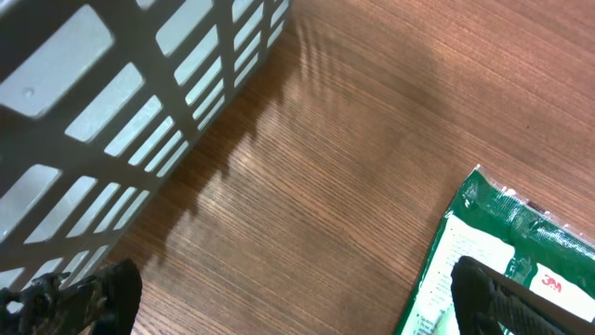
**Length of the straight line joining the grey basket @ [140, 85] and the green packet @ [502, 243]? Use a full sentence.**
From the grey basket @ [140, 85] to the green packet @ [502, 243] it is 256 millimeters.

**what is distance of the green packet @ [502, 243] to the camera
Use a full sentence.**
From the lens, the green packet @ [502, 243] is about 226 millimeters away.

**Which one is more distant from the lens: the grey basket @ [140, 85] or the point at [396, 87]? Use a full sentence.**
Between the point at [396, 87] and the grey basket @ [140, 85], the one that lies farther from the camera is the point at [396, 87].

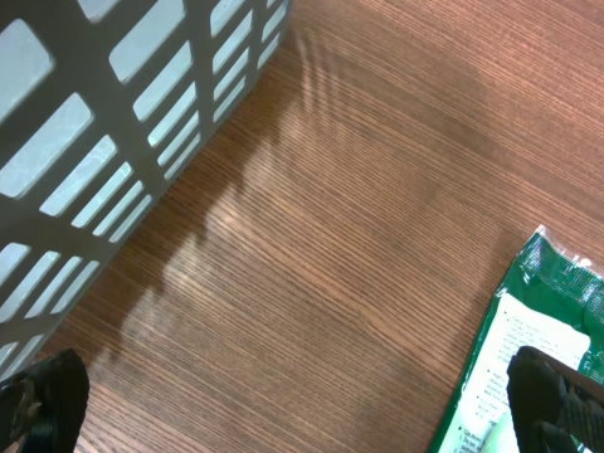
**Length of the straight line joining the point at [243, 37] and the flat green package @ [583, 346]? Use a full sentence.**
From the point at [243, 37] to the flat green package @ [583, 346] it is 236 millimeters.

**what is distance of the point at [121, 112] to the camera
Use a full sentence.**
From the lens, the point at [121, 112] is about 118 millimeters away.

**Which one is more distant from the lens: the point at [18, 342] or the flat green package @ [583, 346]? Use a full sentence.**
Between the flat green package @ [583, 346] and the point at [18, 342], the one that lies farther from the camera is the flat green package @ [583, 346].

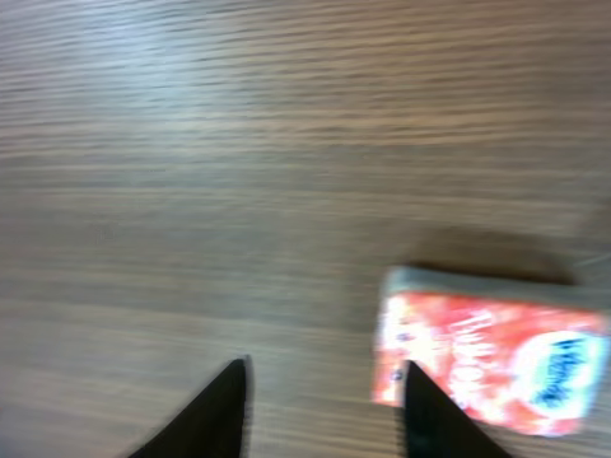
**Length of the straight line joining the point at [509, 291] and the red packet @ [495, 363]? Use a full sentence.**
From the point at [509, 291] to the red packet @ [495, 363] it is 27 millimeters.

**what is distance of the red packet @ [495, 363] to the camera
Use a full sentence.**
From the lens, the red packet @ [495, 363] is about 147 millimeters away.

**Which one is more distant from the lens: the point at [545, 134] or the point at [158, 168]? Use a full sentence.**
Between the point at [158, 168] and the point at [545, 134], the one that lies farther from the camera is the point at [158, 168].

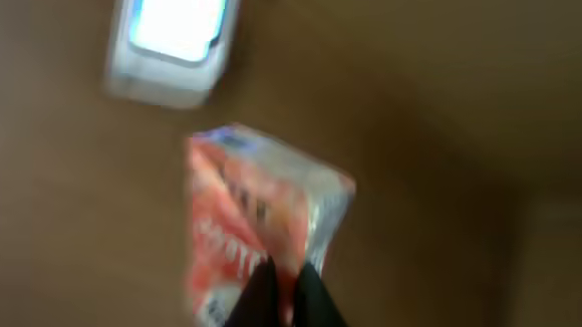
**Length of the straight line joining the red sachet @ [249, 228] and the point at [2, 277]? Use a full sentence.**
From the red sachet @ [249, 228] to the point at [2, 277] it is 284 millimeters.

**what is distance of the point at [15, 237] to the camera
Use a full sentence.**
From the lens, the point at [15, 237] is about 264 millimeters away.

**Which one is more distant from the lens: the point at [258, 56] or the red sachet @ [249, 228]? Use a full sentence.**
Between the red sachet @ [249, 228] and the point at [258, 56], the one that lies farther from the camera is the point at [258, 56].

